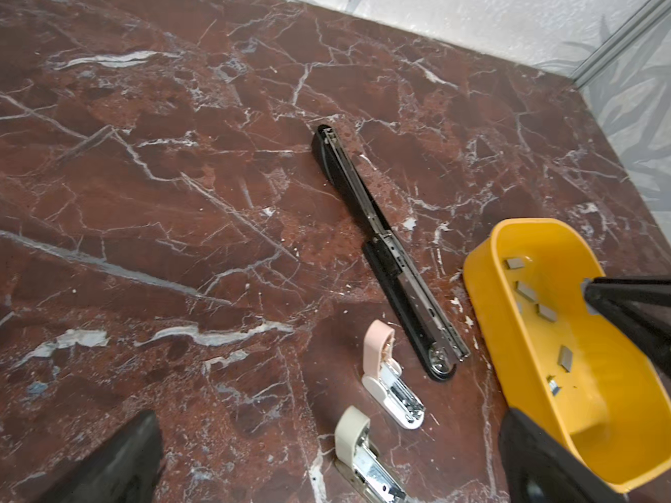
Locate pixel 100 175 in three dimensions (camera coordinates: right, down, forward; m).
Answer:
(-0.214, -0.065, 0.303)

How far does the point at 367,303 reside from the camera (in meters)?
0.35

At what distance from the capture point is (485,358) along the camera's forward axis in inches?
15.10

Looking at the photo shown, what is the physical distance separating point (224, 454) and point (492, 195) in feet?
1.47

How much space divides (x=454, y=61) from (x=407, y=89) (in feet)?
0.55

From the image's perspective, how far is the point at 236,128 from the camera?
37.8 cm

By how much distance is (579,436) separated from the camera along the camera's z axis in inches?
15.44

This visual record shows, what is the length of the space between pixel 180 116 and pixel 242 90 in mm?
85

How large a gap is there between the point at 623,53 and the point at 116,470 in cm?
105.6

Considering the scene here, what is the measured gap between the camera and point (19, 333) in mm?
241

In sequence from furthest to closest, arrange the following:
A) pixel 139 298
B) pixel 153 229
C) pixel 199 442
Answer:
pixel 153 229 > pixel 139 298 > pixel 199 442

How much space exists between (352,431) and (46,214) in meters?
0.29

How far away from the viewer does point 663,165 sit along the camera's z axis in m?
0.70

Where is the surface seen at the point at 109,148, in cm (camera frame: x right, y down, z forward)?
(-21.4, -9.1, 31.5)

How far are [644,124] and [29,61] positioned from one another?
1.03m

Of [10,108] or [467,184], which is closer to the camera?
[10,108]

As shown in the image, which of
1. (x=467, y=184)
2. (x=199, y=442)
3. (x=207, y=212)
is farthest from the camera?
(x=467, y=184)

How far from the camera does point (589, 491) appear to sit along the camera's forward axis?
0.07m

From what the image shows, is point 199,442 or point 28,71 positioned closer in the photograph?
point 199,442

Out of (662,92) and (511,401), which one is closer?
(511,401)

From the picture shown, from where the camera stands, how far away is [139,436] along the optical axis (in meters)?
0.09

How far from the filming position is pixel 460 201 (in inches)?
18.45

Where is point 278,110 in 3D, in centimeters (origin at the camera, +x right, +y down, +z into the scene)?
(-7.1, -16.3, 41.2)
